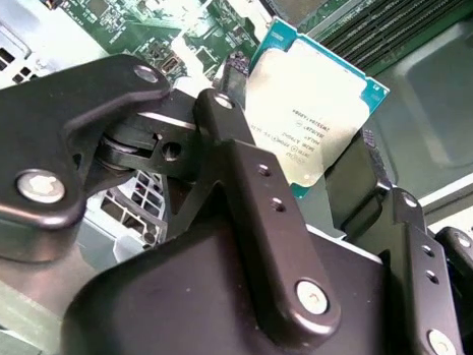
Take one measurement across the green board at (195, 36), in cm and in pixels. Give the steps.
Actual size ≈ 11.7 cm
Edges: (92, 36), (253, 36)
Apparent size = 253 − 92 = 161 px
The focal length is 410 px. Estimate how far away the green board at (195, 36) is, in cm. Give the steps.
Depth = focal length × actual size ÷ apparent size = 410 × 11.7 ÷ 161 = 29.8 cm
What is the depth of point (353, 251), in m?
0.09
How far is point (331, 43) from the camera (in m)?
0.28
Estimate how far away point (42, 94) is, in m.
0.07
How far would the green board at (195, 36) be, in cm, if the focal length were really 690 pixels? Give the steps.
Depth = focal length × actual size ÷ apparent size = 690 × 11.7 ÷ 161 = 50.1 cm
